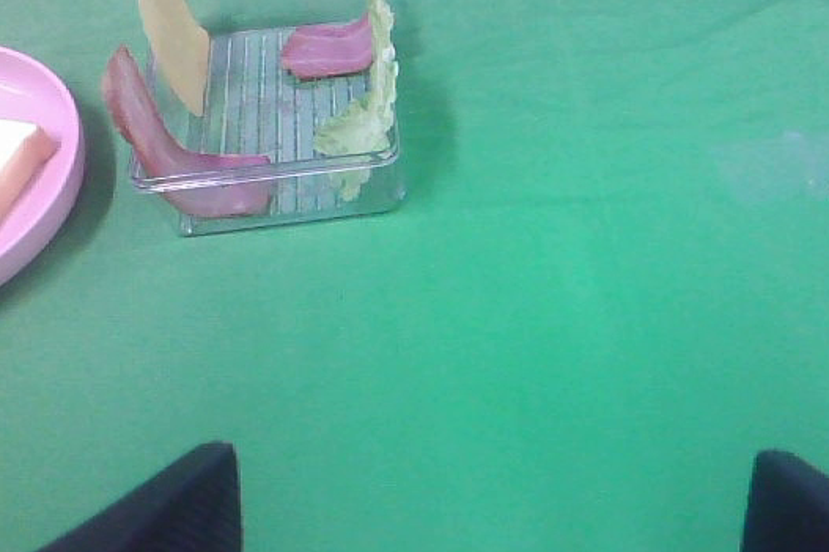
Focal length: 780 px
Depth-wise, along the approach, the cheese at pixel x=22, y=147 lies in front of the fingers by 33 centimetres.
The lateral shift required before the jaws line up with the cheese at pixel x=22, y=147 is 25 centimetres left.
